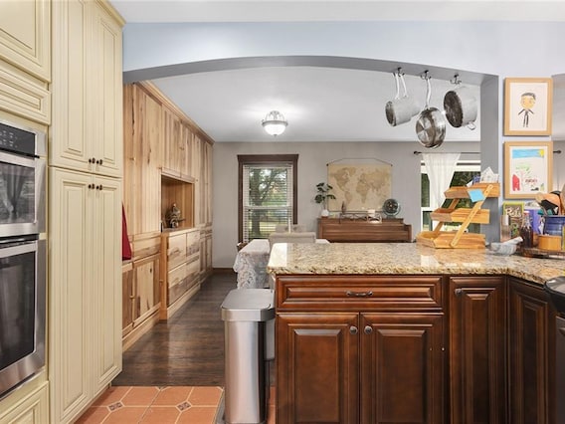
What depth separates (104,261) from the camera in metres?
2.03

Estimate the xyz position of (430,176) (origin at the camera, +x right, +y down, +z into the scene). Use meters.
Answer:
(2.88, -0.69, 6.54)

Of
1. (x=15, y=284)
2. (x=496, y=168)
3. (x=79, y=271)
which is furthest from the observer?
(x=496, y=168)

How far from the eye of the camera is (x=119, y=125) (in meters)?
2.25

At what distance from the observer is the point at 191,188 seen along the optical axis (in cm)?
511

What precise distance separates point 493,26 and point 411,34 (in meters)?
0.55

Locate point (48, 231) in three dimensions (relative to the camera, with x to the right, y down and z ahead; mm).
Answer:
(-1087, 90, 1579)

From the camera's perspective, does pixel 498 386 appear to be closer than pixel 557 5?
Yes

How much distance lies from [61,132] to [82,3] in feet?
2.45

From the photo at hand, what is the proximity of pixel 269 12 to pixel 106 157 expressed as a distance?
1356 millimetres

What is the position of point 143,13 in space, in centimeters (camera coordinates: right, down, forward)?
(-89, -127, 217)

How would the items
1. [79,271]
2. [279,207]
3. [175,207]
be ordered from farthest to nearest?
[279,207]
[175,207]
[79,271]

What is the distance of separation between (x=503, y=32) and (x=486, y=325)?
6.34 ft

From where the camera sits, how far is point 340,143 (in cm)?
649

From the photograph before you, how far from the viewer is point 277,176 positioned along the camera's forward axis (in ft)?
21.5

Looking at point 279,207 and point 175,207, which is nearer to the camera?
point 175,207

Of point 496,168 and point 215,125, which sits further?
point 215,125

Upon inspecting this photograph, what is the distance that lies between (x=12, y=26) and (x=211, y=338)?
8.68 feet

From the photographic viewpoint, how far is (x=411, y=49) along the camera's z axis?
2.24m

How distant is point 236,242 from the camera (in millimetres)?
6519

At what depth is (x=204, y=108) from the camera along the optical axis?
4372 mm

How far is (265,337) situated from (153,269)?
7.11ft

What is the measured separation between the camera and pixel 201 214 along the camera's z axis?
5.57m
